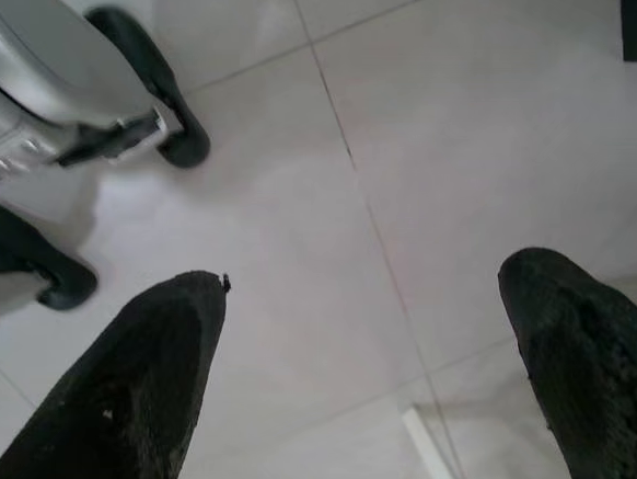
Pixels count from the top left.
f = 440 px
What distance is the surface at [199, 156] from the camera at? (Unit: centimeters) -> 56.3 centimeters.
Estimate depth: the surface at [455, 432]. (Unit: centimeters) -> 81.9 centimeters.
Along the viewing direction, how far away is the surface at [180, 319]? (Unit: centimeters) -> 7.7 centimeters.
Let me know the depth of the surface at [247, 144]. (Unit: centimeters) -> 58.3 centimeters.
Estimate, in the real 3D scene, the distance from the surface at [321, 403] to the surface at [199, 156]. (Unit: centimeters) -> 46.1 centimeters.
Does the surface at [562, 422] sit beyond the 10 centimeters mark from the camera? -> Nope.
